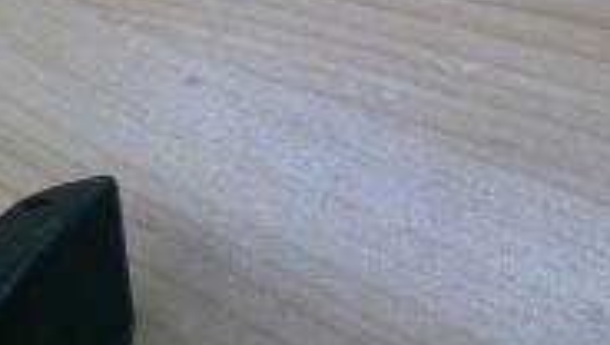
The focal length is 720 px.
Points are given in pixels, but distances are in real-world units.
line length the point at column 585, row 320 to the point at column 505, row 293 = 1.2 cm
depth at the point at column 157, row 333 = 10.1 cm
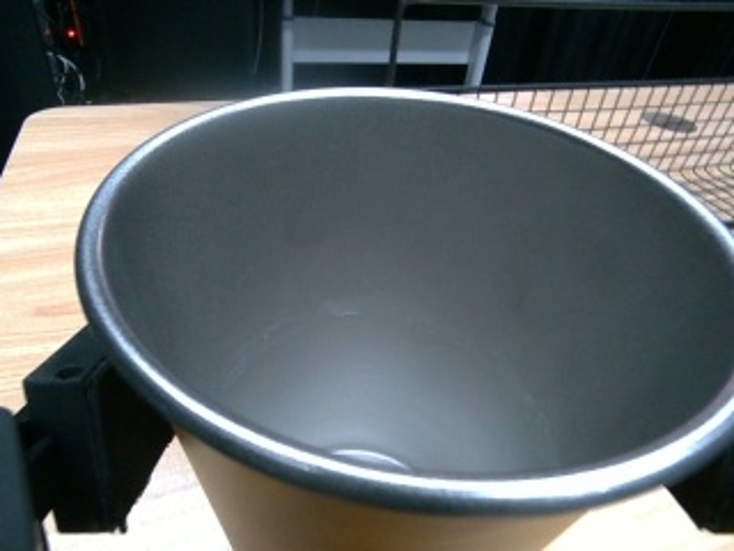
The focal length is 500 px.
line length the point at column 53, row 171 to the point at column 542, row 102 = 42.4 cm
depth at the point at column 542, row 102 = 49.0 cm
